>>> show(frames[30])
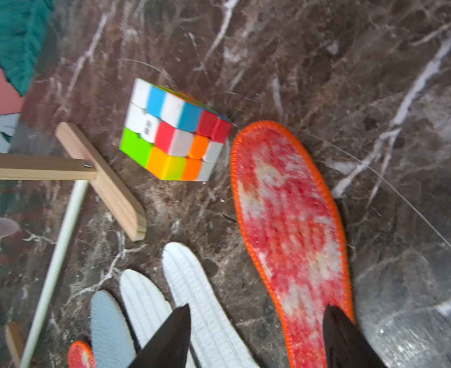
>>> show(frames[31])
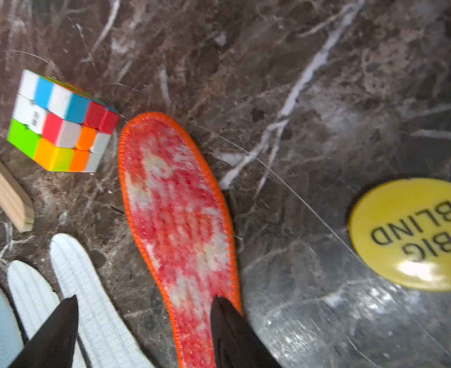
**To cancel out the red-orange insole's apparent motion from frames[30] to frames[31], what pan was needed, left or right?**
left

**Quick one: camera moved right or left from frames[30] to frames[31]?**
right

